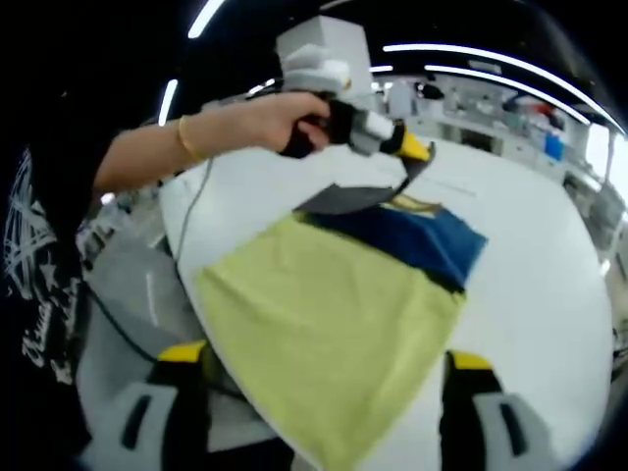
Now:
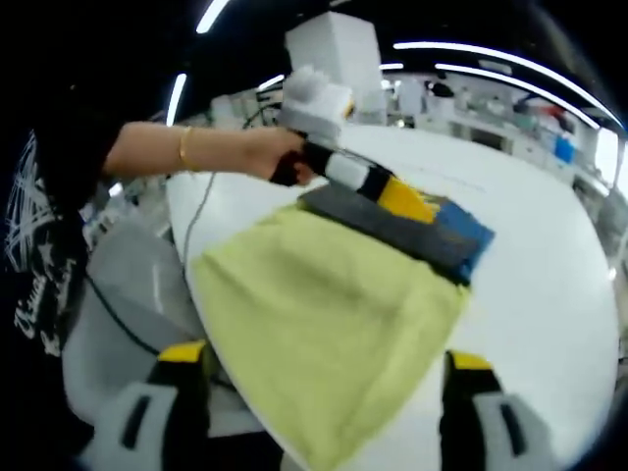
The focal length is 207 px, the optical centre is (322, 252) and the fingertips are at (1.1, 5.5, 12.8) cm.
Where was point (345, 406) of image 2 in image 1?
[351, 410]
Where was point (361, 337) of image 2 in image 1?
[363, 343]
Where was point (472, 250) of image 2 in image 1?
[466, 257]
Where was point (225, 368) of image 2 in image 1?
[232, 377]
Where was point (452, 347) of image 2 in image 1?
[452, 348]
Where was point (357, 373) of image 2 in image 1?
[361, 378]
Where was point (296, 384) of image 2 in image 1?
[303, 390]
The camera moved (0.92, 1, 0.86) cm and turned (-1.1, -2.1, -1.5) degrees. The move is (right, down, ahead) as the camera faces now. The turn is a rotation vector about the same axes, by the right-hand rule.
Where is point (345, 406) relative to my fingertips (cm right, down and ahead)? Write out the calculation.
Same point in image 1: (351, 410)
Lens distortion: too large to triangulate
Depth by eye ≈ 13.9 cm
Right of the camera ≈ 2.0 cm
Down from the camera ≈ 13.1 cm
Offset = (right, down, depth) - fingertips = (2.0, 13.1, 13.9) - (1.1, 5.5, 12.8) = (0.9, 7.6, 1.1) cm
Would closing now pinch that exact spot? no
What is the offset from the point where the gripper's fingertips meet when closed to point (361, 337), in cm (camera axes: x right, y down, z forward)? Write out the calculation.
Same point in image 1: (363, 343)
Lens distortion: small
Without the rotation = (363, 343) rotated by (1.1, 2.1, 1.5) degrees = (368, 340)
Disparity in x = 368 - 361 = 7 px, too small to triangulate
Depth by eye ≈ 18.7 cm
Right of the camera ≈ 3.8 cm
Down from the camera ≈ 8.2 cm
Offset = (right, down, depth) - fingertips = (3.8, 8.2, 18.7) - (1.1, 5.5, 12.8) = (2.7, 2.7, 5.9) cm
Would closing now pinch that exact spot? no
